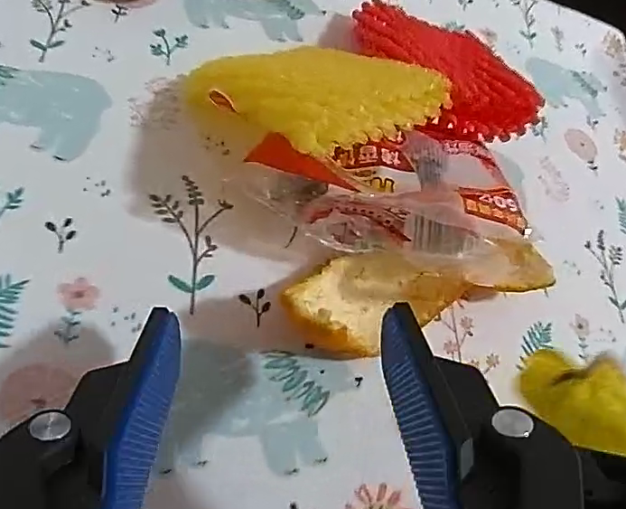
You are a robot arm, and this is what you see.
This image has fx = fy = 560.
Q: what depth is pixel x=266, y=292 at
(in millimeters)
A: 165 mm
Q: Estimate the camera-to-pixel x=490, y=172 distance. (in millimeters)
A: 174 mm
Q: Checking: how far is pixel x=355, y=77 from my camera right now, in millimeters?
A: 152 mm
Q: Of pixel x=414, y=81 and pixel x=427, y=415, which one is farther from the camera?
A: pixel x=414, y=81
